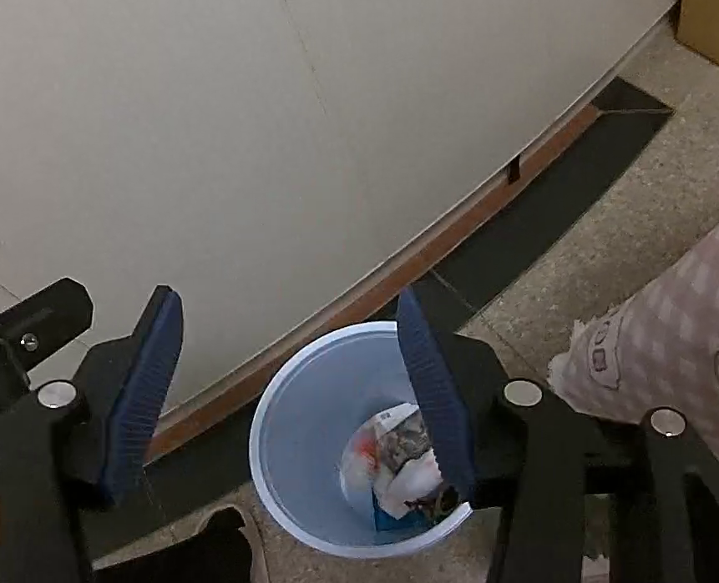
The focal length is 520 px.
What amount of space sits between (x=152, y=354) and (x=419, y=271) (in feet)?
2.56

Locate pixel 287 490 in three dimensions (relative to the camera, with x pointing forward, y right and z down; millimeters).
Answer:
(538, -71, 224)

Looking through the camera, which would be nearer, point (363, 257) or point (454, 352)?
point (454, 352)

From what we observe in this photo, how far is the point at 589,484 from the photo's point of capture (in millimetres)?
76

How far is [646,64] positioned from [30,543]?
1215 mm

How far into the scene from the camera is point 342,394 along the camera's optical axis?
0.66m

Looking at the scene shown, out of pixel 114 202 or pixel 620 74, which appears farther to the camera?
pixel 620 74

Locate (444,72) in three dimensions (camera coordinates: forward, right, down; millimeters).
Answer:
(579, 109, -260)

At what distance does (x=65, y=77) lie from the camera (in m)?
0.33

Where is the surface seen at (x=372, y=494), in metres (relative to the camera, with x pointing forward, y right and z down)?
(0.683, 0.024, 0.286)

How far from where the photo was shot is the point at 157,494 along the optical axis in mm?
790

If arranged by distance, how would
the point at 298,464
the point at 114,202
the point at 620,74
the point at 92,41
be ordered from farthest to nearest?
the point at 620,74, the point at 298,464, the point at 114,202, the point at 92,41

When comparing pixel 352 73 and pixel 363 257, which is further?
pixel 363 257

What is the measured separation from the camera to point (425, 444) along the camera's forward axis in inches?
26.72

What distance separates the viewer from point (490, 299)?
0.81 meters

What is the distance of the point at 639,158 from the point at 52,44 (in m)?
0.94

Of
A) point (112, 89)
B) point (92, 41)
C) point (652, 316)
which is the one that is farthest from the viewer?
point (112, 89)

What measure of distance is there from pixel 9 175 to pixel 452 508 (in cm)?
63.9

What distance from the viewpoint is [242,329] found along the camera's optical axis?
2.325ft

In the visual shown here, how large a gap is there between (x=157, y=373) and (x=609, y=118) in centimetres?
102.6

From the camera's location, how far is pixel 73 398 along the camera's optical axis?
76mm

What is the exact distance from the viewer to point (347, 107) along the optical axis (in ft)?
1.74

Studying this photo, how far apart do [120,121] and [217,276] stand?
249mm
